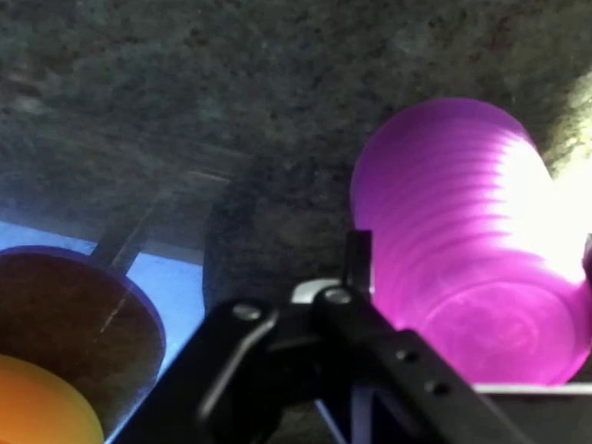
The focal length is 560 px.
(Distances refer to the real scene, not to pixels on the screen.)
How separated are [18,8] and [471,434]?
0.635 feet

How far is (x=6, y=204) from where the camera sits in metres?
0.24

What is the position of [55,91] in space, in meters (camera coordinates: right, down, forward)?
(-0.083, -0.046, 0.210)

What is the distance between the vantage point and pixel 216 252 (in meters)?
0.24

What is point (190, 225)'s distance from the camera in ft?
0.77

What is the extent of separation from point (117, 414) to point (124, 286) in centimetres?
8.2

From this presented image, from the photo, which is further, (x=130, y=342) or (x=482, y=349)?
(x=130, y=342)

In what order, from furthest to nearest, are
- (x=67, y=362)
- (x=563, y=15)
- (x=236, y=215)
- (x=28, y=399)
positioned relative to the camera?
1. (x=67, y=362)
2. (x=28, y=399)
3. (x=236, y=215)
4. (x=563, y=15)

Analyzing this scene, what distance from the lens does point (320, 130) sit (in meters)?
0.21

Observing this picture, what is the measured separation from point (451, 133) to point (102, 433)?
0.752 ft

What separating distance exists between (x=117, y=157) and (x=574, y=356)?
0.17 meters

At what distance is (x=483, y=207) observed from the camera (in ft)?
0.47

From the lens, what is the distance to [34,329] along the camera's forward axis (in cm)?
27.3

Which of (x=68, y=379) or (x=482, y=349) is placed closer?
(x=482, y=349)

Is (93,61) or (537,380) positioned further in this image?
(93,61)

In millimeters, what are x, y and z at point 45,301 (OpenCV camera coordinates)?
(-107, 34, 263)

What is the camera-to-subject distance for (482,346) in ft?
0.46

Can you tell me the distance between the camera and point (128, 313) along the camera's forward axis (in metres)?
0.26

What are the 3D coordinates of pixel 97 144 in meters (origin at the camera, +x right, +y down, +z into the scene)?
(-0.072, -0.029, 0.220)

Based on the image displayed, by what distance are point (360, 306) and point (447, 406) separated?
1.57 inches

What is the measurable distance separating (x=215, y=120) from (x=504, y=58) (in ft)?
0.35

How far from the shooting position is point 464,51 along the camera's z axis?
18.7cm

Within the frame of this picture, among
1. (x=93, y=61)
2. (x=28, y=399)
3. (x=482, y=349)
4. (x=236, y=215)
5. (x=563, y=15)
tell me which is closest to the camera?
(x=482, y=349)
